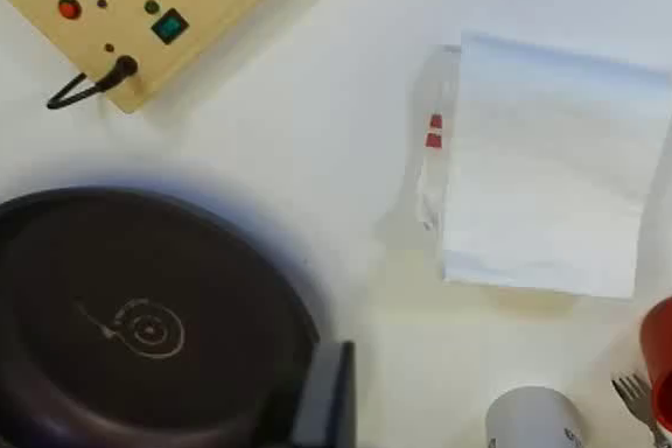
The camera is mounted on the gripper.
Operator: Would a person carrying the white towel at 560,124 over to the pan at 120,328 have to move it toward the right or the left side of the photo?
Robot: left
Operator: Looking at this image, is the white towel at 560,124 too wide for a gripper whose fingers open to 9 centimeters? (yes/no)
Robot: yes
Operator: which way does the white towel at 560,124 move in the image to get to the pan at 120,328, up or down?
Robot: down
